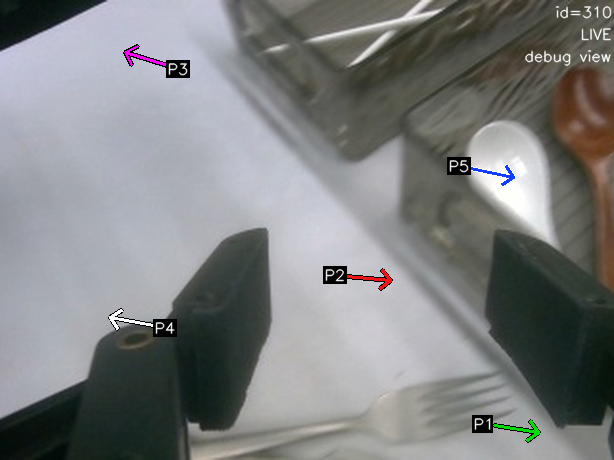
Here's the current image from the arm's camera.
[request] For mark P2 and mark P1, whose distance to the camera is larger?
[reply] The more distant is mark P2.
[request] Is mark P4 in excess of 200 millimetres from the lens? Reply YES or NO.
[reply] YES
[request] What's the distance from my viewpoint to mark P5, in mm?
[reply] Somewhere near 220 millimetres.
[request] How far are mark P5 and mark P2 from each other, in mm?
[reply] I'd say 88 millimetres.
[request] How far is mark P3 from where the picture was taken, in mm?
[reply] It's roughly 346 millimetres from the lens.
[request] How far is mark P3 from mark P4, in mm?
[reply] Around 220 millimetres.
